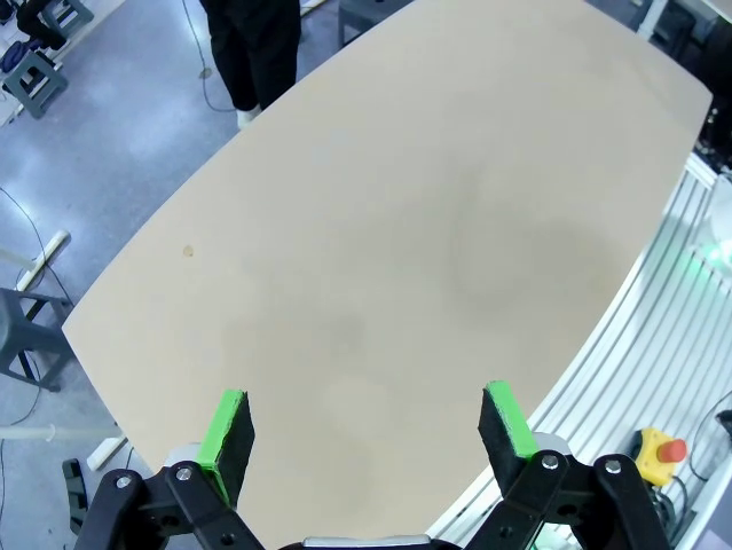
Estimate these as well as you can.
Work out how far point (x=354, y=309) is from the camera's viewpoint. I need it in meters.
0.527 meters.
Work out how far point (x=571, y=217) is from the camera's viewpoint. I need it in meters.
0.541 meters.
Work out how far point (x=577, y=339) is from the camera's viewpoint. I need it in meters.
0.489 meters.
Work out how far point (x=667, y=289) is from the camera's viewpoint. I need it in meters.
0.629 meters.
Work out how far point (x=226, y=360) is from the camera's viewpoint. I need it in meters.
0.520 meters.
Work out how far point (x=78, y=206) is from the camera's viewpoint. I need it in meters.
1.723 meters.
